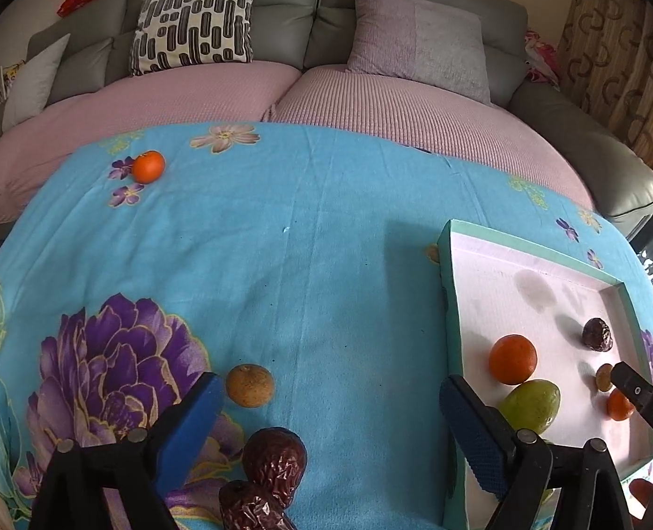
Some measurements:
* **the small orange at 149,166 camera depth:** 0.256 m
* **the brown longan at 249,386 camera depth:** 0.139 m
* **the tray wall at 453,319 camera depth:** 0.180 m
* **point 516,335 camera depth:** 0.166 m
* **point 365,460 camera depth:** 0.135 m
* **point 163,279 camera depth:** 0.195 m
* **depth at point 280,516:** 0.091 m
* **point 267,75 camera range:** 0.610 m
